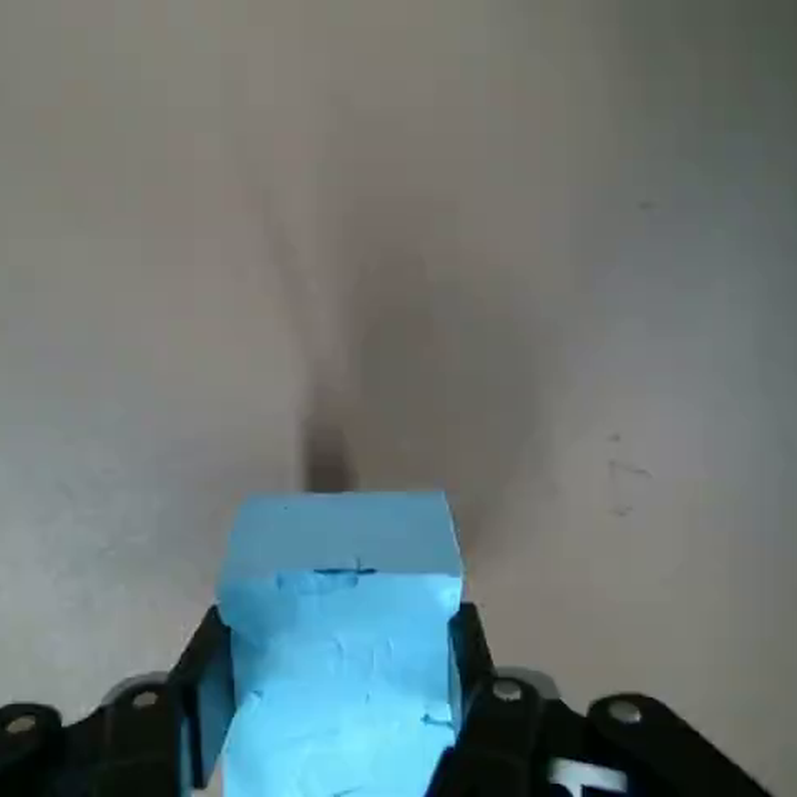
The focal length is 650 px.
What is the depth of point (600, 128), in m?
0.213
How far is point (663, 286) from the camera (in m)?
0.225
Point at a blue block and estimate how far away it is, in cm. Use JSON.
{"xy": [337, 585], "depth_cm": 13.0}
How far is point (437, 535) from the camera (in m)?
0.144
